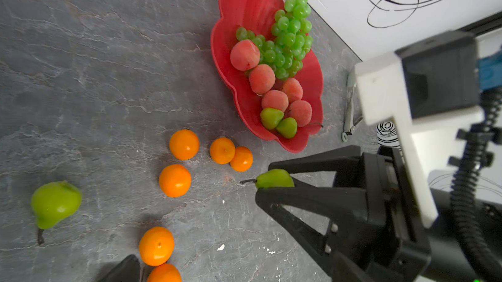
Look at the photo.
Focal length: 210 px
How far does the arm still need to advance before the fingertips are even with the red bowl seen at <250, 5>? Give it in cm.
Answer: The along-axis distance from the fingertips to the red bowl seen at <250, 5> works out to 32.9 cm.
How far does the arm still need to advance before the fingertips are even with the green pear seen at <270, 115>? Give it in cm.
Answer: The along-axis distance from the fingertips to the green pear seen at <270, 115> works out to 23.6 cm.
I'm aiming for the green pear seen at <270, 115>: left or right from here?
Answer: The side of the gripper that the green pear seen at <270, 115> is on is the right.
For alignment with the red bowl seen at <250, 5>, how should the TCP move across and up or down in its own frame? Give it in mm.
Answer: In the end effector's frame, pointing the fingers straight at the red bowl seen at <250, 5> calls for a shift of 22 mm right and 126 mm up.
